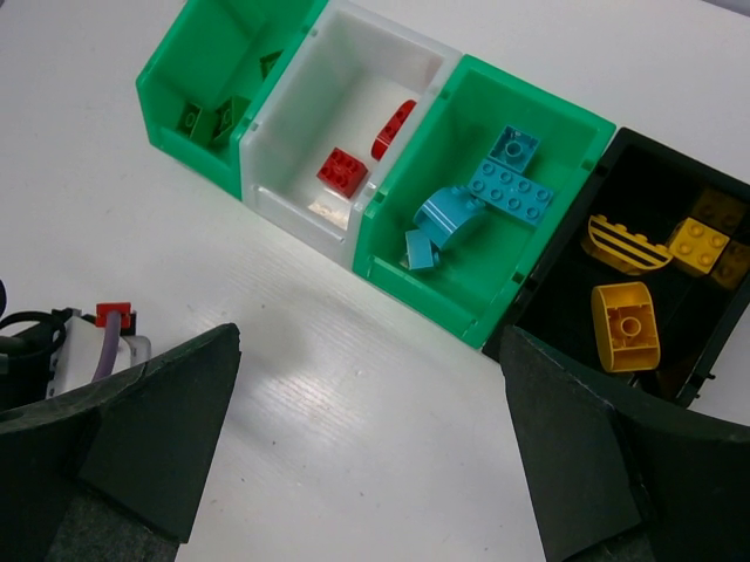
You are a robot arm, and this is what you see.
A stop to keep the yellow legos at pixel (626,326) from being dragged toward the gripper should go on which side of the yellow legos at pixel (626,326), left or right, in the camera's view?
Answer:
Left.
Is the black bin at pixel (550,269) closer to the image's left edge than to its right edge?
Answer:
No.
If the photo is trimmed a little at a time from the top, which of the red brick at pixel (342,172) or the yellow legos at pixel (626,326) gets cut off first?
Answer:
The red brick.
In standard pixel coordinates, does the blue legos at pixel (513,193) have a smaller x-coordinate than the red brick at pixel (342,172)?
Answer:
No.
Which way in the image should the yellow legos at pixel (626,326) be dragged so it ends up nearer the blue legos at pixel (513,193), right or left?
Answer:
Left.
